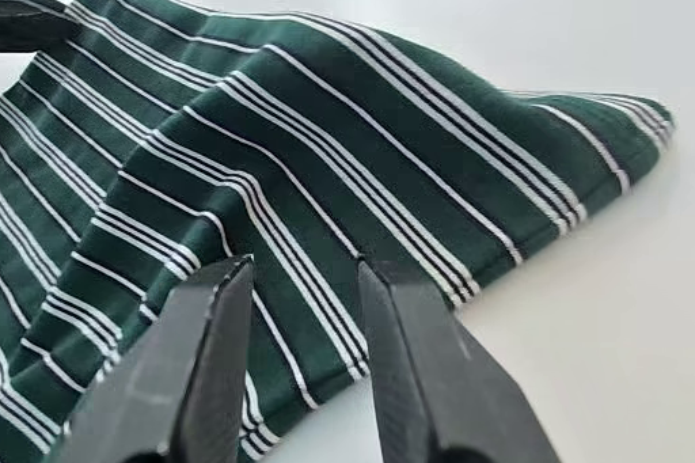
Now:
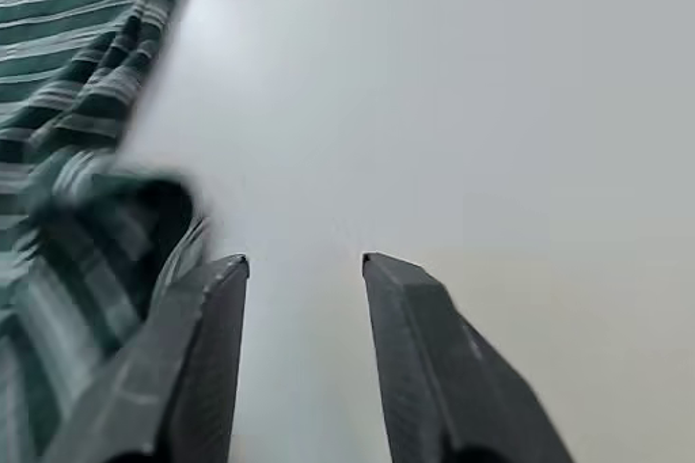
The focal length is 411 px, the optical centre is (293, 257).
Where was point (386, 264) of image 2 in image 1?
on the gripper
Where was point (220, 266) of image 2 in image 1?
on the gripper
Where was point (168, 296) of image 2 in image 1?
on the gripper
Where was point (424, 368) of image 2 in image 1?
on the gripper
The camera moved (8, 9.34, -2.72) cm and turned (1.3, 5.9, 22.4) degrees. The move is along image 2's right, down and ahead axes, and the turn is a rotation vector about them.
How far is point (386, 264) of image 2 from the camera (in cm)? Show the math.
In image 1: it moves with the camera, so can't triangulate
Estimated depth ≈ 8.5 cm
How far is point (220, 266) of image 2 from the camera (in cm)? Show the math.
In image 1: it moves with the camera, so can't triangulate
Estimated depth ≈ 8.3 cm
